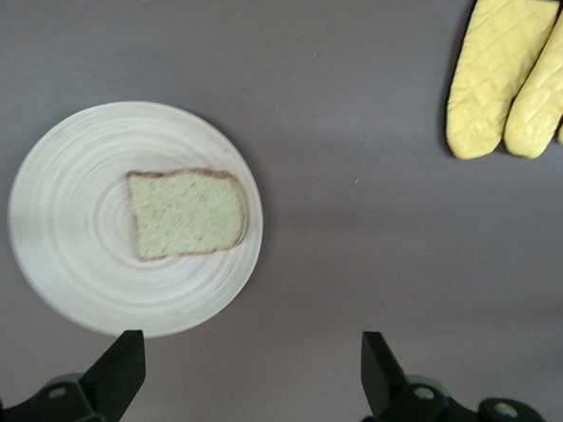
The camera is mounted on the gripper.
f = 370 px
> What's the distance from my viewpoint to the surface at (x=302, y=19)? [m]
0.476
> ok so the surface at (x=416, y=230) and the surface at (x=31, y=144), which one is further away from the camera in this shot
surface at (x=416, y=230)
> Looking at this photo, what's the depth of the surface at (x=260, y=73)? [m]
0.481
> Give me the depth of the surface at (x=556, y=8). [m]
0.513
